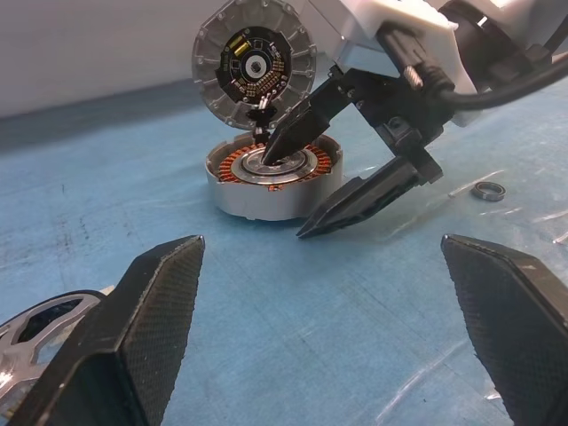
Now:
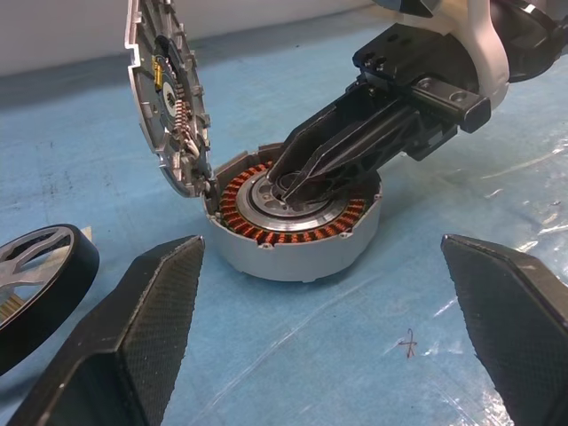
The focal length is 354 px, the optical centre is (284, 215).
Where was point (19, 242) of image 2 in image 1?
[35, 312]
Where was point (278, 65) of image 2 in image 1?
hidden
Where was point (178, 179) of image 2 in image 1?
moved
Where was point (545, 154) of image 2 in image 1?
out of view
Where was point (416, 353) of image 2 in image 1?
out of view
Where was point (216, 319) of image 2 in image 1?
[282, 410]
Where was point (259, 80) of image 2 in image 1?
hidden
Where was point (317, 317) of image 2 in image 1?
[406, 404]
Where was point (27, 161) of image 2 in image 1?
[37, 207]
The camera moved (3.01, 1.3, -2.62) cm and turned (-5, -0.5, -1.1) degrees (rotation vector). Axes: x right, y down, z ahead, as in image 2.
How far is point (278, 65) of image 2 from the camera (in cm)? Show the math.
Same point in image 1: hidden, so can't triangulate
Estimated depth ≈ 45.6 cm
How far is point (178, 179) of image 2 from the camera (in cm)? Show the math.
Same point in image 1: it moved, so can't triangulate
Estimated depth ≈ 14.5 cm
